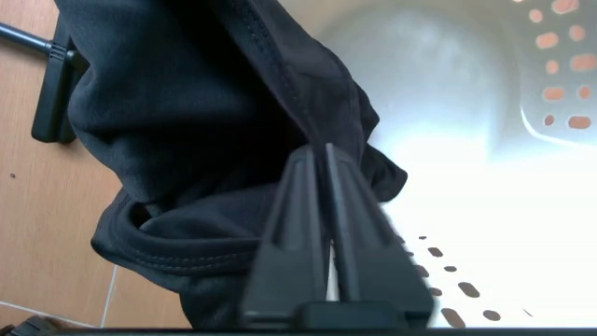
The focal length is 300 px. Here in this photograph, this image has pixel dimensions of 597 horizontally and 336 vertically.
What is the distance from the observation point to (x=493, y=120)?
1.324 ft

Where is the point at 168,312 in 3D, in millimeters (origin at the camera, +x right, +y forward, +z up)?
(-203, 467, -220)

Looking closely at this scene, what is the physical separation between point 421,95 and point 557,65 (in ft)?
0.47

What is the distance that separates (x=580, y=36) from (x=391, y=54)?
0.19 m

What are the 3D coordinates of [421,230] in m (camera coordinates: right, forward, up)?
(0.158, 0.392, -0.077)

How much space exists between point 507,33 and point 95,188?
57.8 centimetres

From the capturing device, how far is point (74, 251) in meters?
0.44

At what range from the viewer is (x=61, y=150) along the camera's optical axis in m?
0.41

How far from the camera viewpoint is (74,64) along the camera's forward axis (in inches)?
14.44

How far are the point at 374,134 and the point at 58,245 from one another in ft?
1.60

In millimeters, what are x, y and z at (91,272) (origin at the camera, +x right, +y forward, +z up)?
(-313, 451, -153)

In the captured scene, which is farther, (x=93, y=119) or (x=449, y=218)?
(x=449, y=218)

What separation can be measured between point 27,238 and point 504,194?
26.18 inches

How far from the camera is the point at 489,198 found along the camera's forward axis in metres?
0.39

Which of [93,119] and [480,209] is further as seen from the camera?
[480,209]

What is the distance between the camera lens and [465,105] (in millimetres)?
411

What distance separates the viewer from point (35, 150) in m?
0.41

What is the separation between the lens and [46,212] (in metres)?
0.43

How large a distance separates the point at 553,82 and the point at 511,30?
0.255 feet

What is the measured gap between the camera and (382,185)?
1.329 ft

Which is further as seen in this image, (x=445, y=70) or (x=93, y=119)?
(x=445, y=70)
